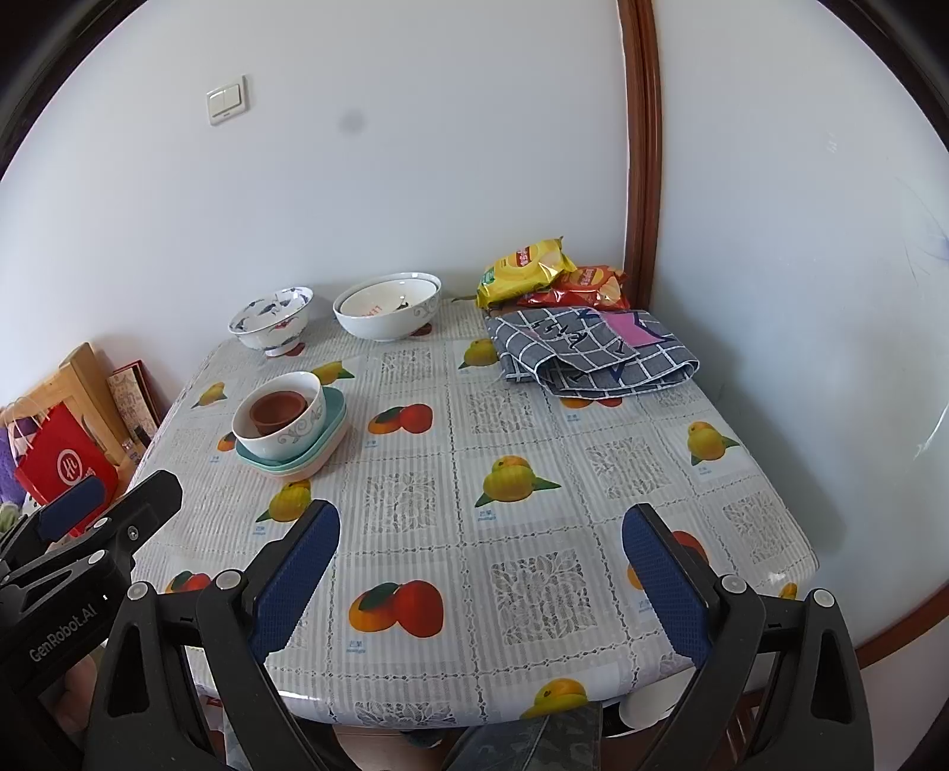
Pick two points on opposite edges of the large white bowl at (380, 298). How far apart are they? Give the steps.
Real size ≈ 17.1 cm
Edges: (338, 320), (440, 295)
Size in pixels = sqrt((440 - 338)^2 + (320 - 295)^2) = 105 px
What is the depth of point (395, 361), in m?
0.552
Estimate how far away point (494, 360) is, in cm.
54.0
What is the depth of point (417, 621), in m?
0.262
